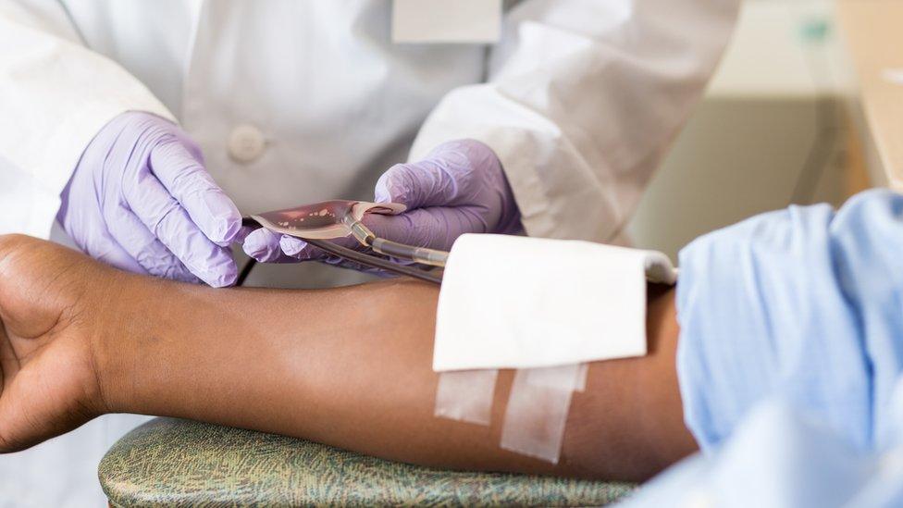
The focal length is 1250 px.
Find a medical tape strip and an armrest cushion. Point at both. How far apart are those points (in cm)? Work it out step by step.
Medical tape strip: pixel (539, 411), depth ~ 55.0 cm
Armrest cushion: pixel (306, 474), depth ~ 56.7 cm
Offset across the image ~ 10.9 cm
Depth offset = 56.7 - 55.0 = 1.7 cm
Straight-line distance = sqrt(offset across the image**2 + depth offset**2) = sqrt(10.9**2 + 1.7**2) = 11.0 cm
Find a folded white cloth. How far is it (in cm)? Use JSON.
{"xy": [542, 303], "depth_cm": 54.9}
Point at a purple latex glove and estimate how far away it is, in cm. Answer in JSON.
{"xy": [429, 204], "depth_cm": 71.3}
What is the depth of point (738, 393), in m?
0.504
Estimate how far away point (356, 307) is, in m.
0.614
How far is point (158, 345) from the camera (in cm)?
63.7
